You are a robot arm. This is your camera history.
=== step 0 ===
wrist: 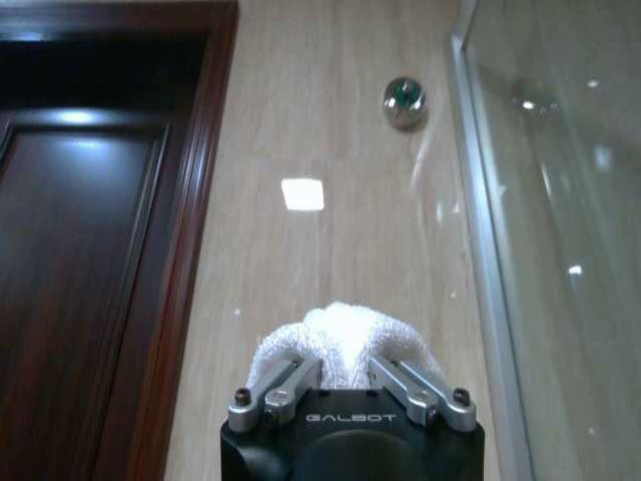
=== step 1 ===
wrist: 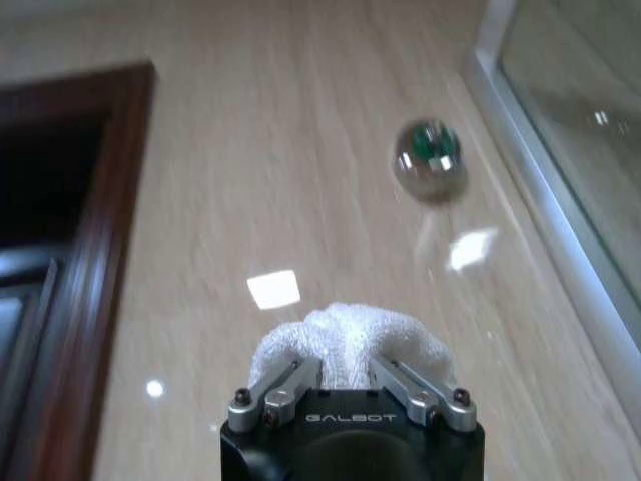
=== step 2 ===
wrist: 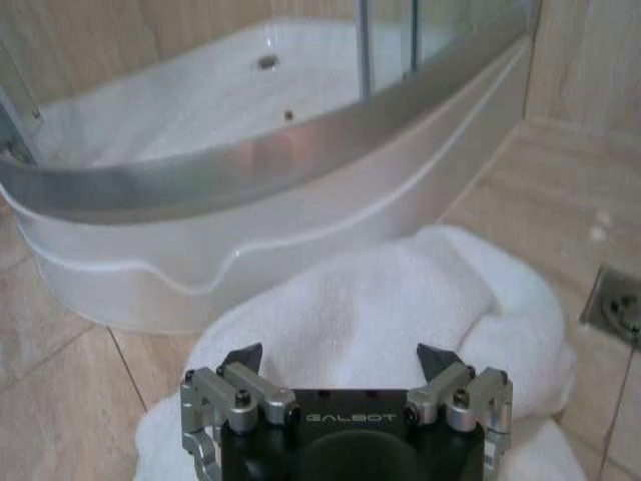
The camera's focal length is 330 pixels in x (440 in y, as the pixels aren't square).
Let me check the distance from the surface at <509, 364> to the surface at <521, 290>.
9.9 cm
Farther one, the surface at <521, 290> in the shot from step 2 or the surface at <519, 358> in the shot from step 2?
the surface at <521, 290> in the shot from step 2
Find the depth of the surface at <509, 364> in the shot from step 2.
23.5 cm
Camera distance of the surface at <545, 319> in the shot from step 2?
26.4 cm
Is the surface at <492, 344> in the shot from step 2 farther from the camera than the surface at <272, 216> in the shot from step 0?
no
